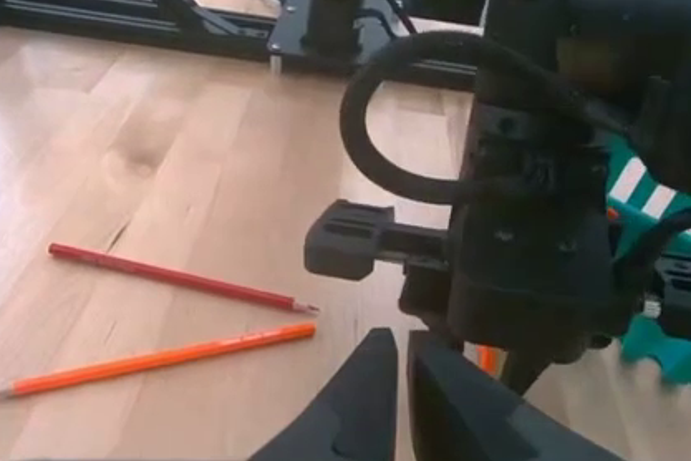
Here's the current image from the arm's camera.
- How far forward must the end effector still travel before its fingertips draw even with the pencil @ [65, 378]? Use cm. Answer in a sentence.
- The gripper's remaining advance to be level with the pencil @ [65, 378] is 14.6 cm.
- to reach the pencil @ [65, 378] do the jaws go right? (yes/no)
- No.
